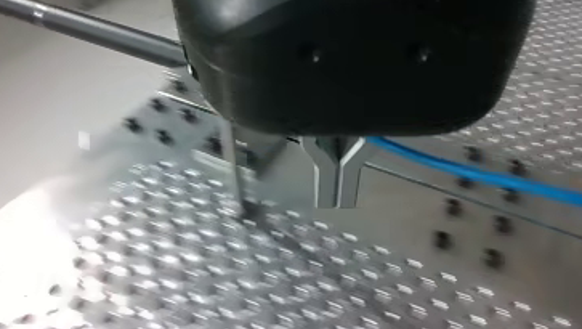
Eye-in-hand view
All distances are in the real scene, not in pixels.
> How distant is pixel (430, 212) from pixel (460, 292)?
About 0.060 m.
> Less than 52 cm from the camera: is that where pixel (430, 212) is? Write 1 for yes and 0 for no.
1
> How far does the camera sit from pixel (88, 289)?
About 0.274 m.
